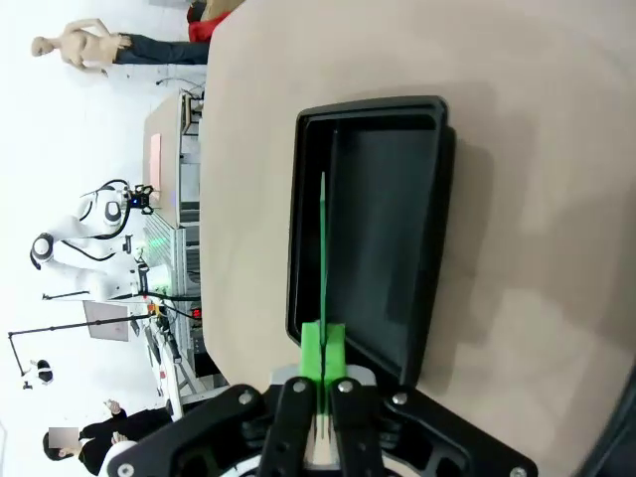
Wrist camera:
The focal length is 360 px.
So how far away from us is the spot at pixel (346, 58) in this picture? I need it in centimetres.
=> 25.6 centimetres
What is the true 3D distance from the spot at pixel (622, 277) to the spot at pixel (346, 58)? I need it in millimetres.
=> 245 millimetres
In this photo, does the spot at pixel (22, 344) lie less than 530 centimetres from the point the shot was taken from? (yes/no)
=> yes
